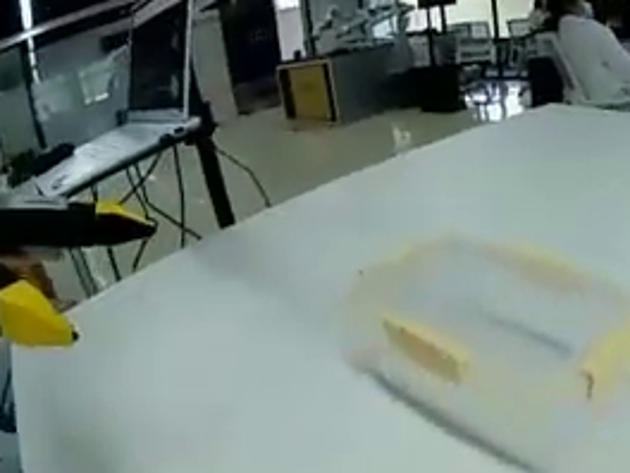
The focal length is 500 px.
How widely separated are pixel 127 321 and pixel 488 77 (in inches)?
206.02

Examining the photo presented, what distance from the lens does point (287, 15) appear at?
5.746 meters

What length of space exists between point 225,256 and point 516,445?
44.8cm

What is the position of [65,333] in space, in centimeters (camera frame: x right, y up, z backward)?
(-13.4, -4.6, -24.0)

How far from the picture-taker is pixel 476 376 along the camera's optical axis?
0.248 m

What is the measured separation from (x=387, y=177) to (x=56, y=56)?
5.853 metres

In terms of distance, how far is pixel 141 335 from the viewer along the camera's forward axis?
1.629 feet

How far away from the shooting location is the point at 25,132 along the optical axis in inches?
204.46

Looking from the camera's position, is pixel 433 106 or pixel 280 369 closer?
pixel 280 369

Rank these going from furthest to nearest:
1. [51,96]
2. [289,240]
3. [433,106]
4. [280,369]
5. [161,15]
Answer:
[51,96] → [433,106] → [161,15] → [289,240] → [280,369]

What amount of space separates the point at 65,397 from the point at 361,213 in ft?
1.376

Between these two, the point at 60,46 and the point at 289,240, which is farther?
the point at 60,46

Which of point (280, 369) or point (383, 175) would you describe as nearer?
point (280, 369)

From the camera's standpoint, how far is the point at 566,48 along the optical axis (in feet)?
6.500

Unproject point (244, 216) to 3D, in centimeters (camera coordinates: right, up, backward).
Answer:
(-43.4, 12.5, -307.0)

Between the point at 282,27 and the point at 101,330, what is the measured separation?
19.218ft

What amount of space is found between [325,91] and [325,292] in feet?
15.019

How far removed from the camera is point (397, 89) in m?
5.084

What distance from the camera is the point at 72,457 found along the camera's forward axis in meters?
0.348

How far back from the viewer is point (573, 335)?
1.071 ft

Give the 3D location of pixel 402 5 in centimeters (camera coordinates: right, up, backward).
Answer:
(81.9, 250.9, -500.7)

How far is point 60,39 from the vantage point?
5.139 m

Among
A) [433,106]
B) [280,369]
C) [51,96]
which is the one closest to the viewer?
[280,369]
